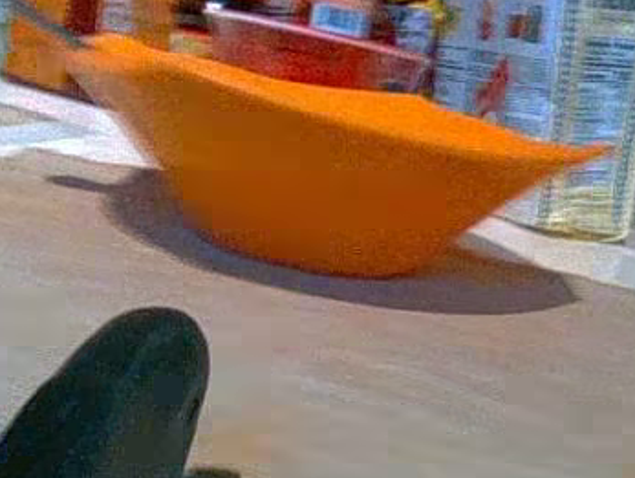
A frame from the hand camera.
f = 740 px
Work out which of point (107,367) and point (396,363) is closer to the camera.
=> Point (107,367) is closer.
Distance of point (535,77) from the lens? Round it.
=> Depth: 16in.
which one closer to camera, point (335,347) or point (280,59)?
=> Going with point (335,347).
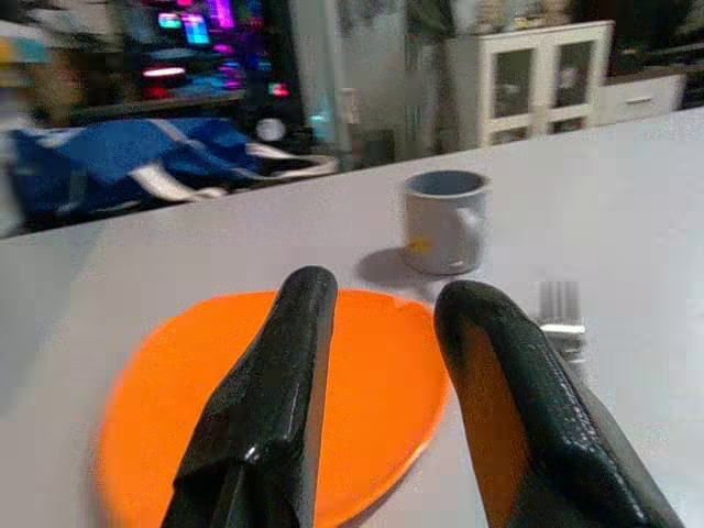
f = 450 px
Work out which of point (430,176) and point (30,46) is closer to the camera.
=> Point (430,176) is closer.
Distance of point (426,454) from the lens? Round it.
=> Depth: 9in.
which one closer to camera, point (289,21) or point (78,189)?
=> Going with point (78,189).
